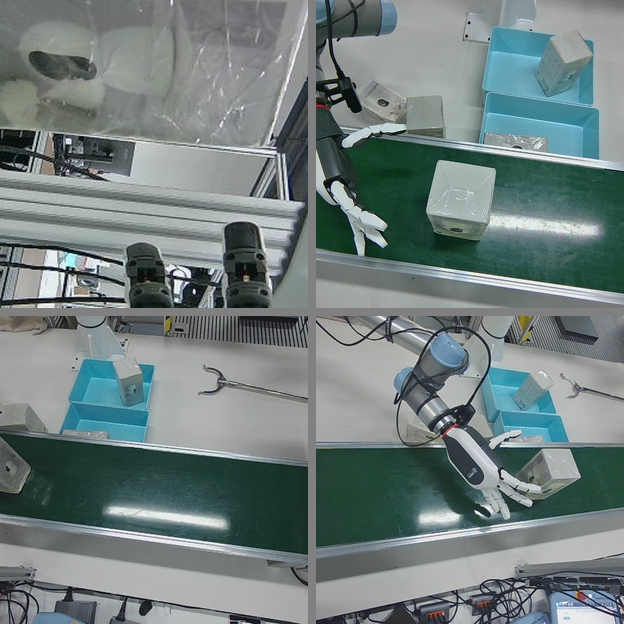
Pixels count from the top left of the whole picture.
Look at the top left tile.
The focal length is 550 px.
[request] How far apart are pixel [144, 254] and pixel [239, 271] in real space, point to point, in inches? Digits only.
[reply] 1.8
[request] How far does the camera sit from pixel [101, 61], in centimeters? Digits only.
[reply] 18.9
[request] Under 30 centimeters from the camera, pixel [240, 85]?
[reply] yep
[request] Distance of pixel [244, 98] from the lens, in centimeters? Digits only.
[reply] 19.7
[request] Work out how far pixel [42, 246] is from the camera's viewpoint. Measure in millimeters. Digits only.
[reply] 458
